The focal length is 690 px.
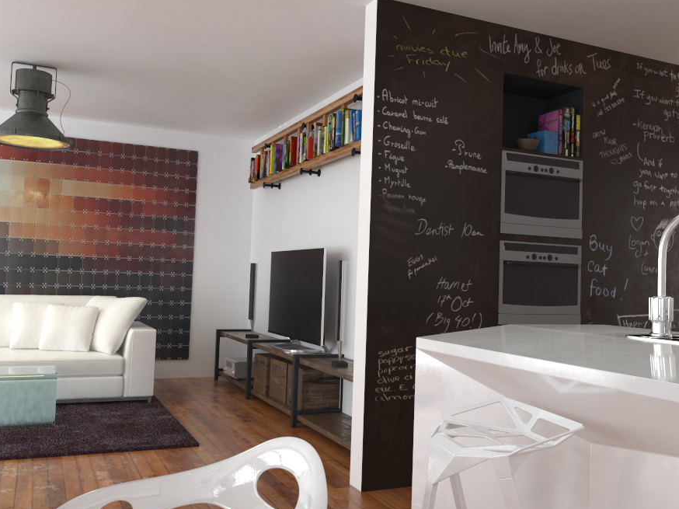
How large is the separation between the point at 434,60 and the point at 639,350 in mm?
2291

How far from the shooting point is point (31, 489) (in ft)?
10.9

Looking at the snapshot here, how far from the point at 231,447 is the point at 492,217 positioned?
2.10 metres

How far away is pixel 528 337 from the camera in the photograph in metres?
2.11

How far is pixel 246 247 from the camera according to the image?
7340 mm

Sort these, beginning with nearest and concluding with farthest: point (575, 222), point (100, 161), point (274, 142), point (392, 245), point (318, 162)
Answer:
point (392, 245) < point (575, 222) < point (318, 162) < point (274, 142) < point (100, 161)

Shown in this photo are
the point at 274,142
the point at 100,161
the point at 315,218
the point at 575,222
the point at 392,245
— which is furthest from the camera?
the point at 100,161

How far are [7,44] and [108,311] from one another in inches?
86.1

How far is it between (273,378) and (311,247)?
3.62ft

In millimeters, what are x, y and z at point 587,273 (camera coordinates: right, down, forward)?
(1469, 115, 4045)

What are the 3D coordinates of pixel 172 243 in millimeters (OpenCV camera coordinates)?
(-1693, -111, 7017)

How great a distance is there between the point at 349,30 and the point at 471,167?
1.11m

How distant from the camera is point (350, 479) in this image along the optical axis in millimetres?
3551

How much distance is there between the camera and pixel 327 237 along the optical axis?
541cm

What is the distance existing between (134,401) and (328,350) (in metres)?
1.66

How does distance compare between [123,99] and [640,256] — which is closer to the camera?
[640,256]

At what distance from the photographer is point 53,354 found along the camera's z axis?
5.31 metres

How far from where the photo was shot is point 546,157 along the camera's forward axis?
155 inches

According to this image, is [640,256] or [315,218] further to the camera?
[315,218]

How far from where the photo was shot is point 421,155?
360 cm

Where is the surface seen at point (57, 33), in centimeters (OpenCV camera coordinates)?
(-175, -137, 429)

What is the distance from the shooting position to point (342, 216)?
5.15 metres
